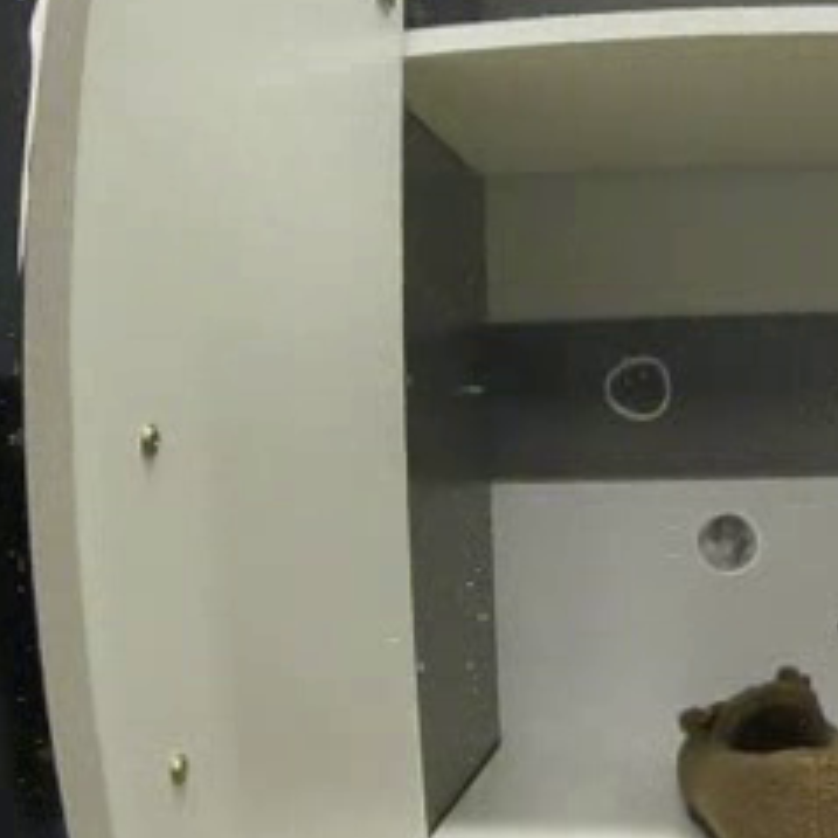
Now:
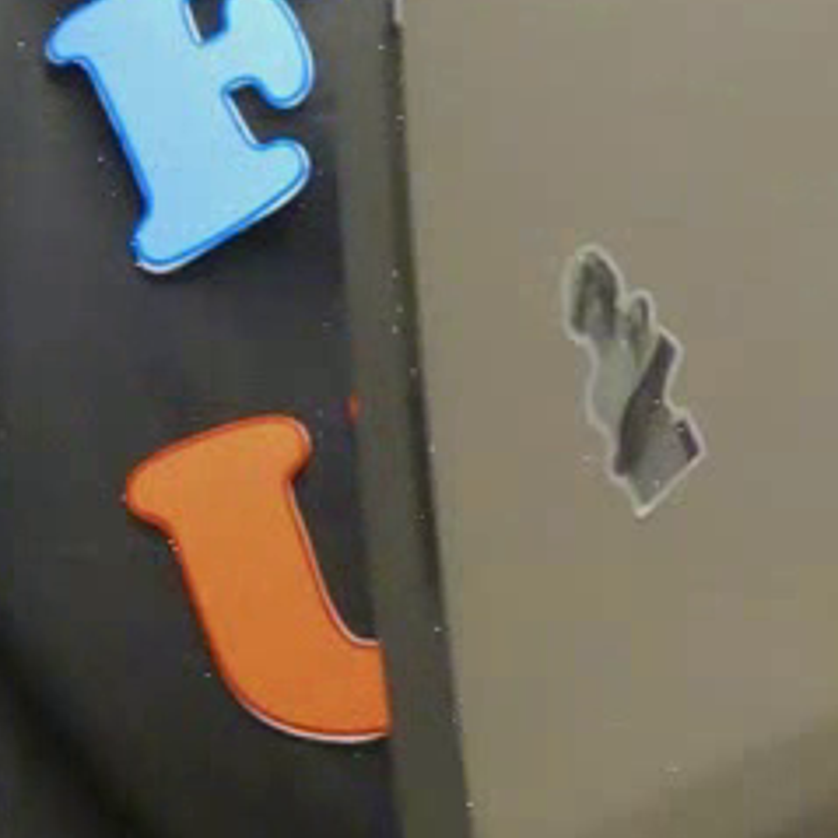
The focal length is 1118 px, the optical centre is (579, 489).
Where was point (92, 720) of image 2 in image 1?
hidden
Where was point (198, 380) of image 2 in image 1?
hidden
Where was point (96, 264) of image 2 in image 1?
hidden
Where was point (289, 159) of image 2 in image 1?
hidden
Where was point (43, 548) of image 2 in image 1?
hidden
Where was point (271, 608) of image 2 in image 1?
hidden
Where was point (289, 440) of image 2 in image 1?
hidden
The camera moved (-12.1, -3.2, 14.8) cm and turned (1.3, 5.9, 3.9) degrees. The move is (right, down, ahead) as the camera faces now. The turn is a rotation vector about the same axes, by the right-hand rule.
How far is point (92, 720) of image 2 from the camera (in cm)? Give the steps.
Match in image 1: hidden, so can't triangulate
Depth: about 84.3 cm
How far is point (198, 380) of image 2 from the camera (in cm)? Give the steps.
Match in image 1: hidden, so can't triangulate
Depth: about 83.9 cm
